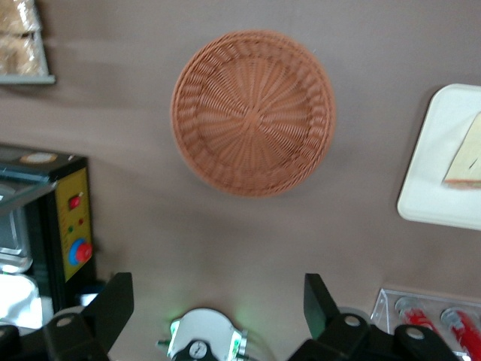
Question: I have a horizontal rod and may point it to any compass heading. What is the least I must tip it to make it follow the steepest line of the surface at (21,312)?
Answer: 2 degrees

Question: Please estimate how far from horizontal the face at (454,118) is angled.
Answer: 0 degrees

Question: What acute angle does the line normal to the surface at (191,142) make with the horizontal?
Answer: 31 degrees

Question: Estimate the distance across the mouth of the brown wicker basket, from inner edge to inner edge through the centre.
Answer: 273 mm

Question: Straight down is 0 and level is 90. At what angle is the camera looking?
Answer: 20 degrees

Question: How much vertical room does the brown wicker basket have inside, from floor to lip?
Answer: 48 mm

